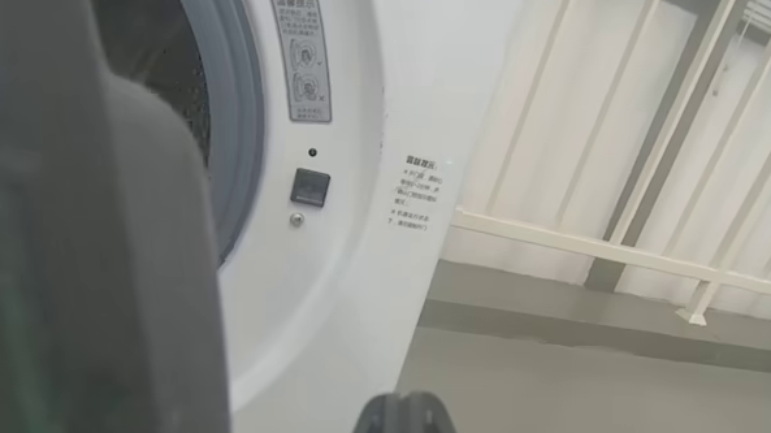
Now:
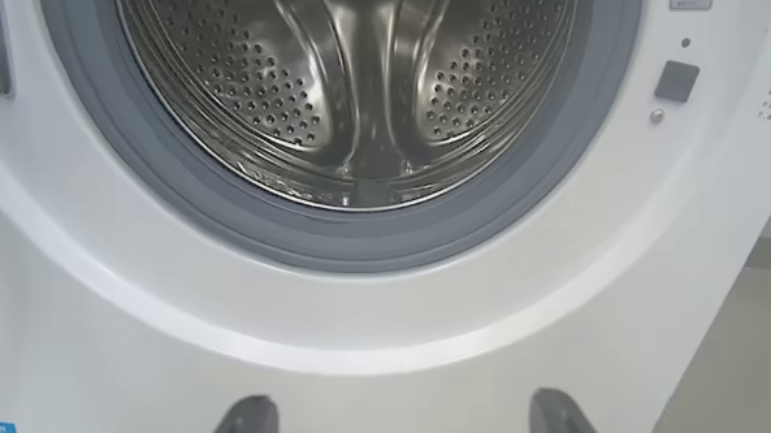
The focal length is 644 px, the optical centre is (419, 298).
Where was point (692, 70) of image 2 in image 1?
[323, 178]
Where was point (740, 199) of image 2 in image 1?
[387, 297]
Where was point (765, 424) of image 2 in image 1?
out of view
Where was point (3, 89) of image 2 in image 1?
out of view
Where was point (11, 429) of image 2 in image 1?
out of view
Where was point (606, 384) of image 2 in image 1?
out of view
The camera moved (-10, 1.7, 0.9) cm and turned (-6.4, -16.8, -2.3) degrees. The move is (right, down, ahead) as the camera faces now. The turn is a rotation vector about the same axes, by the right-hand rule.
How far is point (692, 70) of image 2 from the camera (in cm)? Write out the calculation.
Match in image 1: (323, 178)
Lens distortion: small
Corrected for the turn = (323, 178) rotated by (6.4, 16.8, 2.3) degrees = (520, 101)
Shift in x = 520 - 692 = -172 px
Pixels from centre = 520 - 419 = 101 px
Depth = (focal length * move right - pixels from centre * move ahead) / shift = (644 * (-10) - 101 * 0.9) / (-172) = (-6440 - 90.9) / (-172) = -6530.9 / (-172) = 38.0 cm
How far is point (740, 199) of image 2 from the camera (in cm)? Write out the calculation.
Match in image 1: (387, 297)
Lens distortion: small
Corrected for the turn = (387, 297) rotated by (6.4, 16.8, 2.3) degrees = (581, 226)
Shift in x = 581 - 740 = -159 px
Pixels from centre = 581 - 419 = 162 px
Depth = (focal length * move right - pixels from centre * move ahead) / shift = (644 * (-10) - 162 * 0.9) / (-159) = (-6440 - 145.8) / (-159) = -6585.8 / (-159) = 41.4 cm
